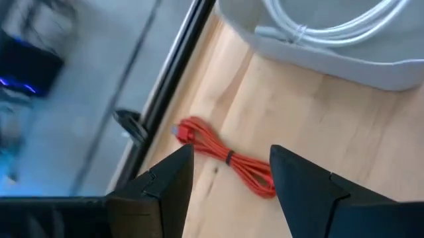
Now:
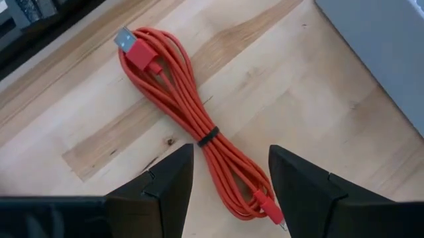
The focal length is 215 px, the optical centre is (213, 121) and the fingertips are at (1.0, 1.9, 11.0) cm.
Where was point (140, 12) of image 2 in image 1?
[178, 114]
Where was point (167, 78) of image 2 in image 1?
[200, 137]
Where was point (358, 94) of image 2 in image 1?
[313, 87]
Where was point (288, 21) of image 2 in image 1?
[250, 72]
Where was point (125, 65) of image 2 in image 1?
[179, 141]
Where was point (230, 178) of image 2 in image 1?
[250, 176]
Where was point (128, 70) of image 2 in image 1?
[182, 142]
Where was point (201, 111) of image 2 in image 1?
[221, 146]
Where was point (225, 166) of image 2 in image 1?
[245, 170]
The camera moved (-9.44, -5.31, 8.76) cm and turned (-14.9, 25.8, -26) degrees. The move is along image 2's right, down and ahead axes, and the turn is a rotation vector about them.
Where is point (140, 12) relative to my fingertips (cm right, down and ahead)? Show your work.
In image 1: (178, 114)
Lens distortion: small
Corrected for the turn = (178, 114) rotated by (14.9, -25.8, 26) degrees = (84, 5)
Parallax in x = 84 - 140 = -56 px
Pixels from centre = 84 - 213 = -129 px
Depth = (focal length * move right - pixels from centre * move ahead) / parallax = (215 * (-9.44) - (-129) * 8.76) / (-56) = (-2029.6 - (-1130.04)) / (-56) = -899.56 / (-56) = 16.1 cm
Right of the camera = (x - centre x) * depth / focal length = (140 - 213) * 16.1 / 215 = -5.5 cm
Down from the camera = (y - centre y) * depth / focal length = (12 - 121) * 16.1 / 215 = -8.2 cm
From the fingertips = (right, down, depth) - fingertips = (-5.5, -8.2, 16.1) - (1.0, 1.9, 11.0) = (-6.5, -10.1, 5.1) cm
Would closing now pinch that exact spot? no
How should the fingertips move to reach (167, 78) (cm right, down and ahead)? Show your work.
In image 1: (200, 137)
Lens distortion: small
Corrected for the turn = (200, 137) rotated by (14.9, -25.8, 26) degrees = (101, 46)
Parallax in x = 101 - 167 = -66 px
Pixels from centre = 101 - 213 = -112 px
Depth = (focal length * move right - pixels from centre * move ahead) / parallax = (215 * (-9.44) - (-112) * 8.76) / (-66) = (-2029.6 - (-981.12)) / (-66) = -1048.48 / (-66) = 15.9 cm
Right of the camera = (x - centre x) * depth / focal length = (167 - 213) * 15.9 / 215 = -3.4 cm
Down from the camera = (y - centre y) * depth / focal length = (78 - 121) * 15.9 / 215 = -3.2 cm
From the fingertips = (right, down, depth) - fingertips = (-3.4, -3.2, 15.9) - (1.0, 1.9, 11.0) = (-4.4, -5.1, 4.9) cm
Would closing now pinch that exact spot? no
